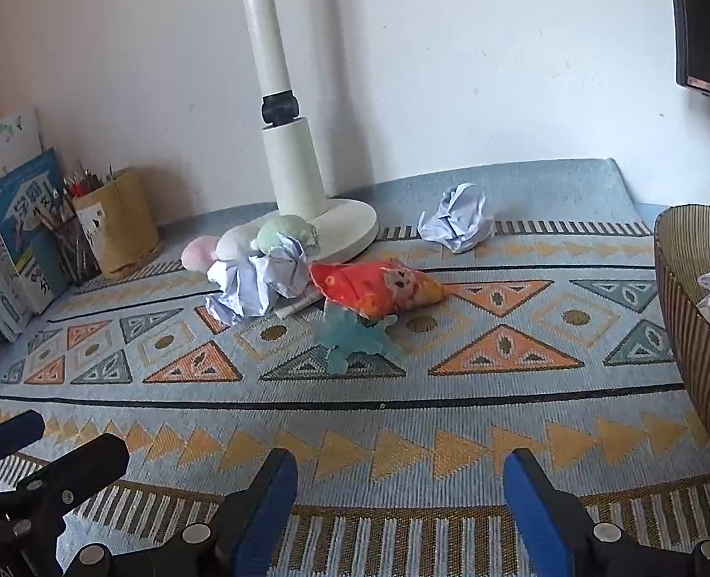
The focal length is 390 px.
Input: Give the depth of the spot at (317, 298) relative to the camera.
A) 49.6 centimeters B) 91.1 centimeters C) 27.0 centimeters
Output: C
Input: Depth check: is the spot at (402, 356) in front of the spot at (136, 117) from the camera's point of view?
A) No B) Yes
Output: B
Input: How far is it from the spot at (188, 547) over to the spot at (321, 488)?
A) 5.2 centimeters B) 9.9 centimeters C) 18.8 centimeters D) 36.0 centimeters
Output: B
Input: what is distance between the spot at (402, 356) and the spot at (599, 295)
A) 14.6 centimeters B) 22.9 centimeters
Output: A
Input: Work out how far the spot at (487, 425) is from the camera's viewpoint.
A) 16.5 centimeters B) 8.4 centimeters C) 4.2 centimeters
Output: A
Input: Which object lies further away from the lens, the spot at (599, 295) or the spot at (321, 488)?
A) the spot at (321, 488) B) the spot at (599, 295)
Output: B
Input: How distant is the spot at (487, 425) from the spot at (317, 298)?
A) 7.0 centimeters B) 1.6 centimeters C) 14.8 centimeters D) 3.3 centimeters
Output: C
